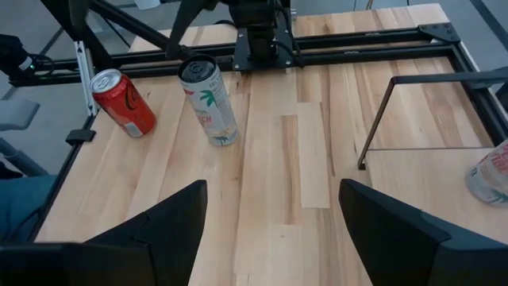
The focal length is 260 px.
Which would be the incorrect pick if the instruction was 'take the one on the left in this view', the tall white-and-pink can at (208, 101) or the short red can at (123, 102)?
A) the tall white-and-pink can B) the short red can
A) the tall white-and-pink can
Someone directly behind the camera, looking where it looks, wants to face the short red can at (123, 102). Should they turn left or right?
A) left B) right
A) left
